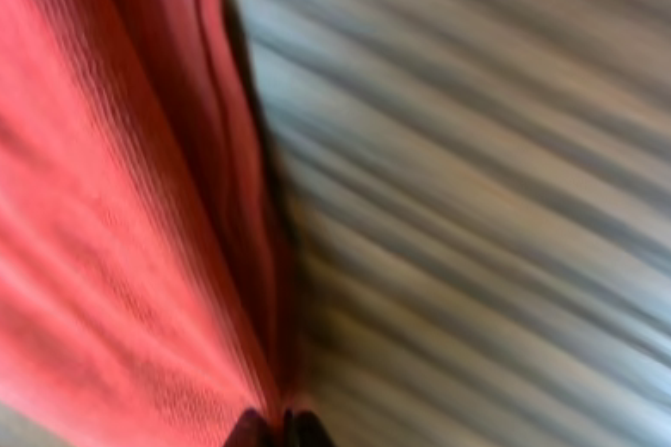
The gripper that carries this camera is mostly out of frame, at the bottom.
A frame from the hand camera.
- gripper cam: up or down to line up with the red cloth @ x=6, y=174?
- up
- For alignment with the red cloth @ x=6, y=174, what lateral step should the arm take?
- 51 mm left
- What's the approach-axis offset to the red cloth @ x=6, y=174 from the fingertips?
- 22 mm
